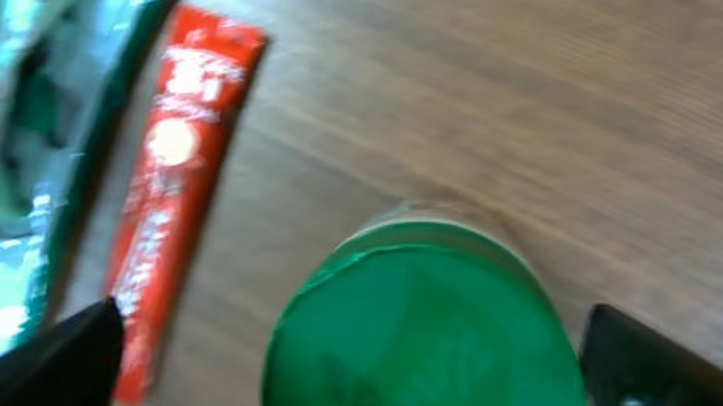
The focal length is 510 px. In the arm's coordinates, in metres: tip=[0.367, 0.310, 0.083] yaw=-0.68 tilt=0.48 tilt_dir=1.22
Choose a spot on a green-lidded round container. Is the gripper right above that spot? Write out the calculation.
Green-lidded round container: at (422, 331)
Going straight down, the gripper lands at: (356, 319)
Error right in the picture: about 0.013 m
Error up in the picture: about -0.001 m
Picture right, in the arm's axes = (cos(yaw), sin(yaw)) = (cos(-0.68), sin(-0.68)) = (0.778, -0.629)
Picture up, in the arm's axes = (-sin(yaw), cos(yaw)) = (0.629, 0.778)
Move = error right * picture right + error up * picture up = 0.013 * (0.778, -0.629) + (-0.001) * (0.629, 0.778) = (0.009, -0.009) m
Target = tip + move = (0.367, 0.310) + (0.009, -0.009) = (0.376, 0.301) m
Distance to move = sqrt(0.009^2 + (-0.009)^2) = 0.013 m
Lined up (within 0.02 m)? 0.013 < 0.02, so yes
